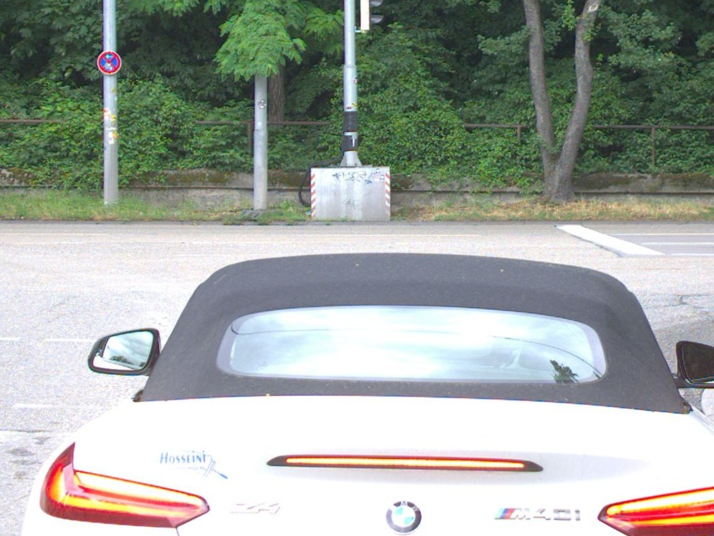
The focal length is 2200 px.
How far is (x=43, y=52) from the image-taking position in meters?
43.6

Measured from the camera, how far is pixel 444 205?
40630 mm

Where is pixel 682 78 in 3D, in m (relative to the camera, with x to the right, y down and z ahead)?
(6.11, -3.53, 41.05)

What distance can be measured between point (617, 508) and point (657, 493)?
0.12 m

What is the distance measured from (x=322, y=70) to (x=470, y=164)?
4395 millimetres

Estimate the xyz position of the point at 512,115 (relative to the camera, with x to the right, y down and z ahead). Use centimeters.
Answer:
(296, -289, 4170)

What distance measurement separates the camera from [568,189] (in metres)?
40.1

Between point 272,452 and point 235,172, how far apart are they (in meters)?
36.1

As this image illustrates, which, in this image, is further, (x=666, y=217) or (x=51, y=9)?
(x=51, y=9)

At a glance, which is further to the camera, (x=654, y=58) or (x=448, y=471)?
(x=654, y=58)

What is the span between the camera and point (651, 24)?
40.0 meters

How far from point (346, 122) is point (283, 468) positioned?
3667 cm

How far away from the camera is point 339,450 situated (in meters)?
4.87

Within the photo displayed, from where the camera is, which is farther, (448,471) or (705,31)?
(705,31)

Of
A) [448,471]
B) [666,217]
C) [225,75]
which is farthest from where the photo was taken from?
[225,75]

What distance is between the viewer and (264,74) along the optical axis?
39.3 meters

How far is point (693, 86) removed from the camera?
135 ft

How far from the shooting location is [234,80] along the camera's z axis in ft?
140

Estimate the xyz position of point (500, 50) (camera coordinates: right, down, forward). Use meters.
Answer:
(2.63, -3.97, 40.20)

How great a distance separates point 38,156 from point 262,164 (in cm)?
419

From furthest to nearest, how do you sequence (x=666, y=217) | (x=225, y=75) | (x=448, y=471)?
(x=225, y=75), (x=666, y=217), (x=448, y=471)

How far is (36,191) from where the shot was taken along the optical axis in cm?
4076

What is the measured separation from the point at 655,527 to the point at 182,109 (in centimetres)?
3681
